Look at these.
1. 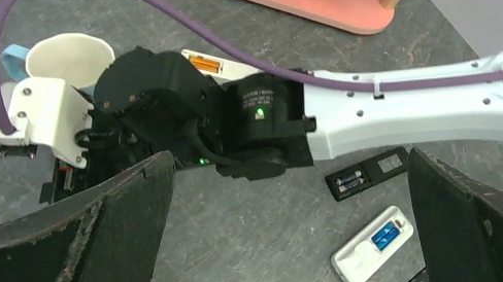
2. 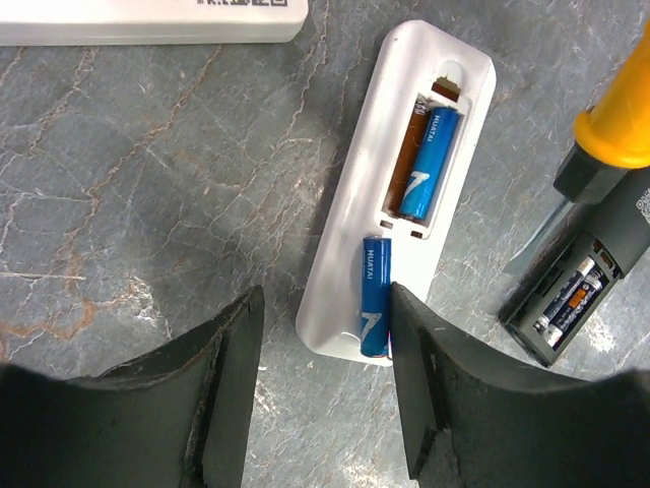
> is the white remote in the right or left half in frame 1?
right
